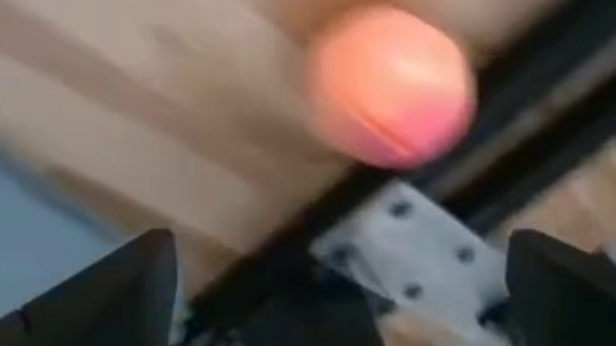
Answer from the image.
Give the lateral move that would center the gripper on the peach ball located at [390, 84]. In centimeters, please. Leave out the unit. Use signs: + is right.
1.6
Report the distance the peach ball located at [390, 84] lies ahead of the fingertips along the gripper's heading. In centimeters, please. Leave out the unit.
8.4
